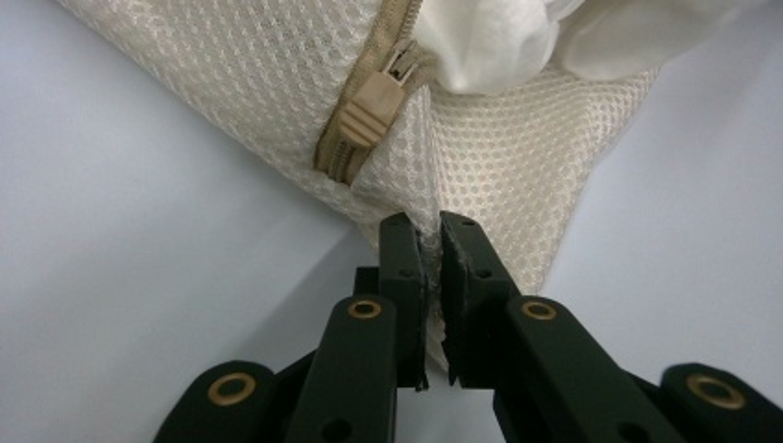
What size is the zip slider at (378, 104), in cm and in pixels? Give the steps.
True size ≈ 2.5 cm
Edge pixels: (347, 141), (419, 56)
Size in pixels = √((419 − 347)² + (141 − 56)²) = 111 px
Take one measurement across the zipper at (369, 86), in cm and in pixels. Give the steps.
True size ≈ 1.3 cm
Edge pixels: (350, 77), (403, 102)
Size in pixels = √((403 − 350)² + (102 − 77)²) = 59 px
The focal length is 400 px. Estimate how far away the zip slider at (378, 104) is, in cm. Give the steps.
Distance = focal length × true size ÷ size in pixels = 400 × 2.5 ÷ 111 = 9.0 cm
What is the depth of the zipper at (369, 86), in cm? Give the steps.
Distance = focal length × true size ÷ size in pixels = 400 × 1.3 ÷ 59 = 8.8 cm
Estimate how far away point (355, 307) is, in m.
0.070
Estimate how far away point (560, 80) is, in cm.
15.0
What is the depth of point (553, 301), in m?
0.072
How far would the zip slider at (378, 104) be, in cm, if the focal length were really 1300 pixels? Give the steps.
Distance = focal length × true size ÷ size in pixels = 1300 × 2.5 ÷ 111 = 29.3 cm
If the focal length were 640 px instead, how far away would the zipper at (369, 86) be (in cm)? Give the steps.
Distance = focal length × true size ÷ size in pixels = 640 × 1.3 ÷ 59 = 14.1 cm
